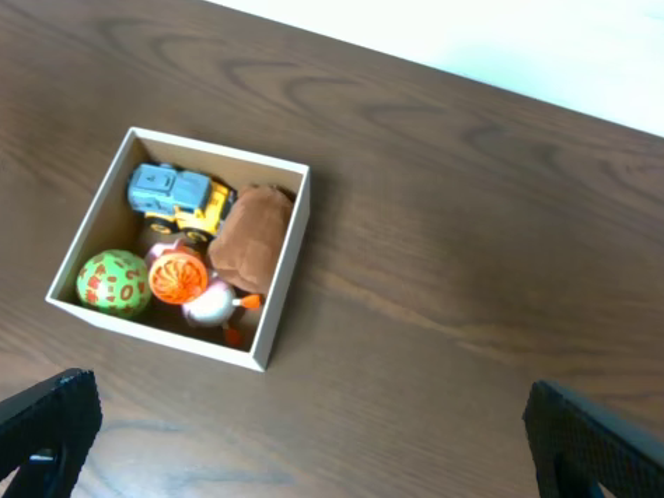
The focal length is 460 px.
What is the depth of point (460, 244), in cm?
51.5
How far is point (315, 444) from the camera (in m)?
0.433
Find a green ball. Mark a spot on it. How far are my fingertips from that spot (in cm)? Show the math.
Where the fingertips would meet: at (307, 411), depth ≈ 9.5 cm
Green ball: at (111, 281), depth ≈ 39.2 cm
Forward = object depth − fingertip depth = 39.2 − 9.5 = 29.7 cm
Right of the fingertips ≈ -17.0 cm
Down from the fingertips ≈ -0.2 cm
Straight-line distance = √(forward² + right² + down²) = √(29.7² + (-17.0)² + (-0.2)²) = 34.2 cm
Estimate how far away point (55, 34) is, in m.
0.639
